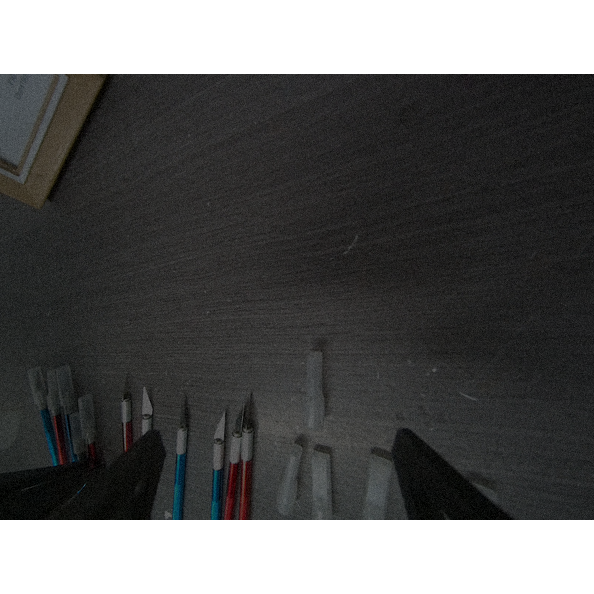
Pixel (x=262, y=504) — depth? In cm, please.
Around 18.4 cm
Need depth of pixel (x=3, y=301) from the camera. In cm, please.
Around 32.5 cm
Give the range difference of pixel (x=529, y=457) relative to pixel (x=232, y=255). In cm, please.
Around -5.2 cm
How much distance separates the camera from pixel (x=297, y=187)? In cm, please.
Around 14.8 cm
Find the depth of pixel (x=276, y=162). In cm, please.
Around 15.1 cm
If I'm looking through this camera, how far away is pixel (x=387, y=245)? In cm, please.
Around 13.2 cm
